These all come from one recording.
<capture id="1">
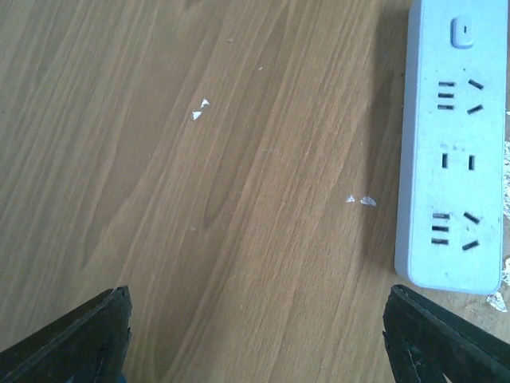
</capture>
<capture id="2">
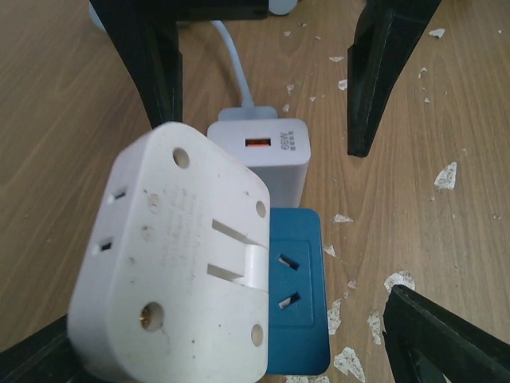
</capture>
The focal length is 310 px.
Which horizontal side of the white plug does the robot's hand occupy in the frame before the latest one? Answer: left
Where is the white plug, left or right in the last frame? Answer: left
